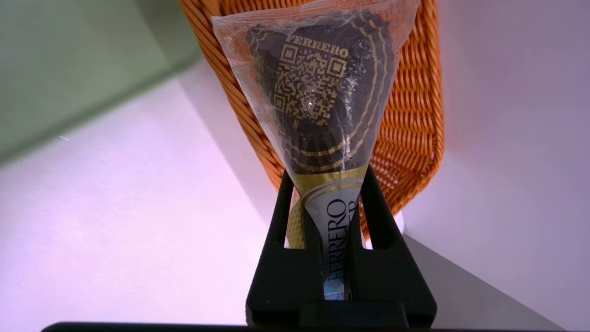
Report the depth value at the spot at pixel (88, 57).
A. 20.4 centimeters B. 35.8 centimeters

A. 20.4 centimeters

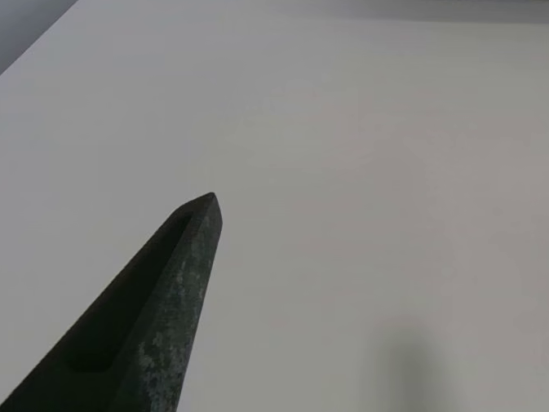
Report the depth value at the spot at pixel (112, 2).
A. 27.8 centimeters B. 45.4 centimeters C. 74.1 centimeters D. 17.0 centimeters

B. 45.4 centimeters

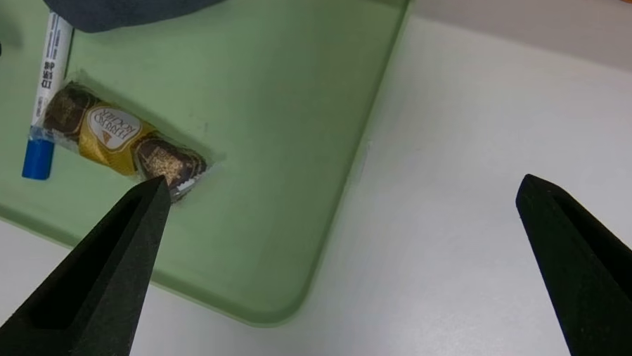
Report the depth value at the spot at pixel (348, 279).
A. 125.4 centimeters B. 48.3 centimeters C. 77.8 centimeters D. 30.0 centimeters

D. 30.0 centimeters

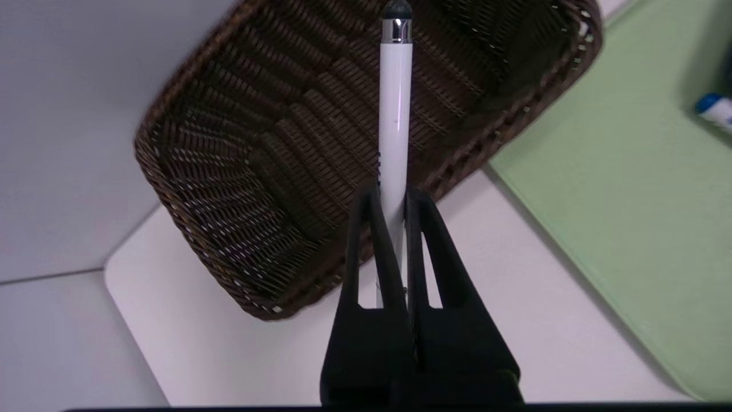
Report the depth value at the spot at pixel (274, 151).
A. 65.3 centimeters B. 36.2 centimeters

B. 36.2 centimeters

